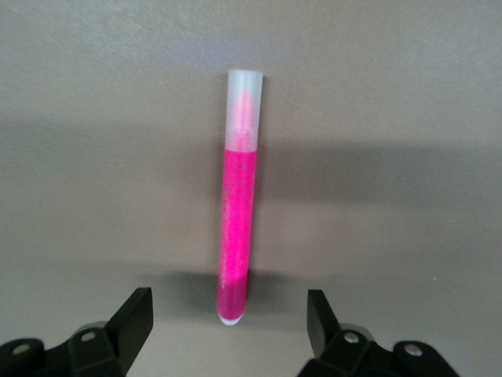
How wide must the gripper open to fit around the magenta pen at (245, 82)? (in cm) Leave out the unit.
1.5
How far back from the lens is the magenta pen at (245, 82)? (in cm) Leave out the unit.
13.3
